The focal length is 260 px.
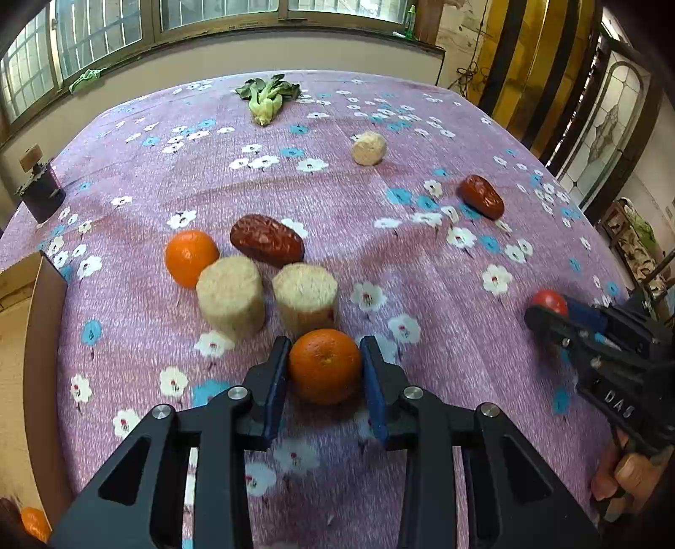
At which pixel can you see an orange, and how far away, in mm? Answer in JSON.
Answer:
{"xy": [325, 368], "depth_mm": 100}

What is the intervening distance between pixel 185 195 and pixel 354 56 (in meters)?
1.17

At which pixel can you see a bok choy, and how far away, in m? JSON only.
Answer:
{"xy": [266, 99], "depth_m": 0.259}

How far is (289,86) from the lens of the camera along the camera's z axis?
31.1 cm

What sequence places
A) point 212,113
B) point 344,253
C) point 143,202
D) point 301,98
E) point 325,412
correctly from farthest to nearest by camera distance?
point 301,98 → point 212,113 → point 143,202 → point 344,253 → point 325,412

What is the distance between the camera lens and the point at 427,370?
12.4cm

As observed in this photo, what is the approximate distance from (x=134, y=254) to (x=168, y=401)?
107 mm

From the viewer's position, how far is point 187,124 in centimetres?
27.0

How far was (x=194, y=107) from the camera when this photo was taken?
1.003 feet

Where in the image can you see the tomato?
(549, 300)

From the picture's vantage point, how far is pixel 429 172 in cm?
23.1

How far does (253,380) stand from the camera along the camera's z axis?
8.7 centimetres

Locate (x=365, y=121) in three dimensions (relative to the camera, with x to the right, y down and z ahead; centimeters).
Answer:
(5.2, -19.9, 28.8)

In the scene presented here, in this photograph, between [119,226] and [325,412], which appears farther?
[119,226]

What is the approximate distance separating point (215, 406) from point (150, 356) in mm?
76

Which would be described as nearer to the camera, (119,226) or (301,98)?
(119,226)

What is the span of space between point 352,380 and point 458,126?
0.42 m

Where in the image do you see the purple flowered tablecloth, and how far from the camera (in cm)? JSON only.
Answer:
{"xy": [422, 262], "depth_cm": 16.2}

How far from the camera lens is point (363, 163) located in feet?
0.72

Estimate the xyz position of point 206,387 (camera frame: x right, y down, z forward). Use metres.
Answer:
(-0.059, 0.055, 0.111)

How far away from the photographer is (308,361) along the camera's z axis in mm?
102

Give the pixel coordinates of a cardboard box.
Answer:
(42, 338)
